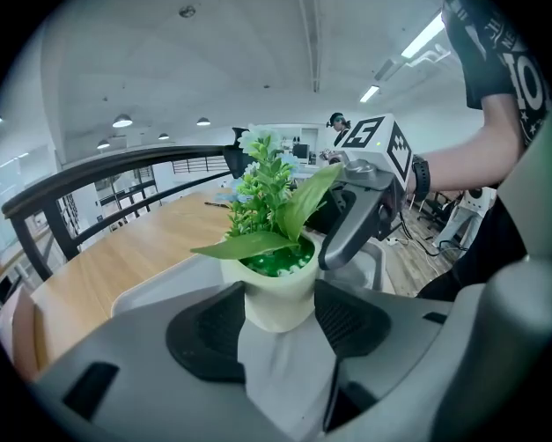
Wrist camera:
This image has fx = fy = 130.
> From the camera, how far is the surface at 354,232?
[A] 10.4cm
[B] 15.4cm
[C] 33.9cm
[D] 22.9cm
[A] 10.4cm
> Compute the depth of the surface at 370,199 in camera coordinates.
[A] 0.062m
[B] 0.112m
[B] 0.112m
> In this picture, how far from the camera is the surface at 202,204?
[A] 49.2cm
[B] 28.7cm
[A] 49.2cm
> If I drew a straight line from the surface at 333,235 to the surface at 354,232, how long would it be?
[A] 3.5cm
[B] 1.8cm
[B] 1.8cm
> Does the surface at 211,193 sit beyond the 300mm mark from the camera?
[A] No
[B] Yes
[B] Yes
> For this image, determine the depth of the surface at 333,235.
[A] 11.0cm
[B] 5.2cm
[A] 11.0cm
